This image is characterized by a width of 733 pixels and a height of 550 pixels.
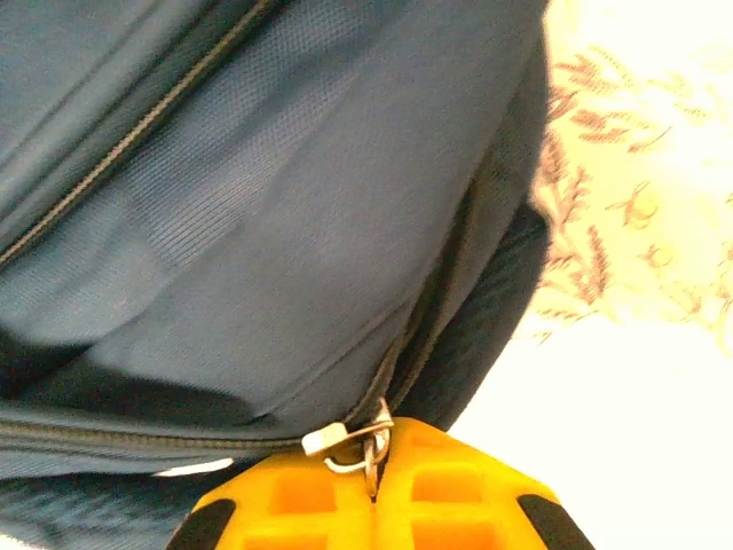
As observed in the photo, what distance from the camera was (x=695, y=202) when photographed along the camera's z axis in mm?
166

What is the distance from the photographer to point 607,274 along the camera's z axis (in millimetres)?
171

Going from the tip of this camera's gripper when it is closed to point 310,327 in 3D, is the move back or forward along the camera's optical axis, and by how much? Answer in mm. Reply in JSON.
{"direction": "back", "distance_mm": 19}

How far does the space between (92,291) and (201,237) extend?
0.020 m

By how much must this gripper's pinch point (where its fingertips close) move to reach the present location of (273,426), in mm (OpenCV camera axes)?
(-18, -10, -18)

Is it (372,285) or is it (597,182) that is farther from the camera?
(597,182)

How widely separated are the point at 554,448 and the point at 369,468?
13.1 cm

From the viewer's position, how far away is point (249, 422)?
0.076 meters

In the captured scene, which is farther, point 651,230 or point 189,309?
point 651,230

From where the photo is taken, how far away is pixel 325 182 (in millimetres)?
71

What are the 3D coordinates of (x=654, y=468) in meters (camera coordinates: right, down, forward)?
(0.108, 0.073, 0.168)

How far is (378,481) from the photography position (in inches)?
2.66

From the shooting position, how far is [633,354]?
169mm

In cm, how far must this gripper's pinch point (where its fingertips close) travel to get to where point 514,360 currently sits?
10.0

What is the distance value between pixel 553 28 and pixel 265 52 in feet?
0.495

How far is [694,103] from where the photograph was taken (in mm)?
167

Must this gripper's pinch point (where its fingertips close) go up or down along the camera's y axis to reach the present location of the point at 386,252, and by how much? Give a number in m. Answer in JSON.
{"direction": "up", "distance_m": 0.039}

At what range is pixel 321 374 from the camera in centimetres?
7.6

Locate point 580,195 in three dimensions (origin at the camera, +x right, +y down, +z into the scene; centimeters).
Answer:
(8.2, -3.1, 17.3)

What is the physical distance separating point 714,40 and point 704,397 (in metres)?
0.133

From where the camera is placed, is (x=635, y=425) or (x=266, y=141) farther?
(x=635, y=425)

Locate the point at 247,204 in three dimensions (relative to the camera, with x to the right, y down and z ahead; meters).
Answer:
(-0.019, -0.011, 0.071)

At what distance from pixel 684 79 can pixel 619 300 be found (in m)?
0.087

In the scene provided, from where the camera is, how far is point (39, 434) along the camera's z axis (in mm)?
66
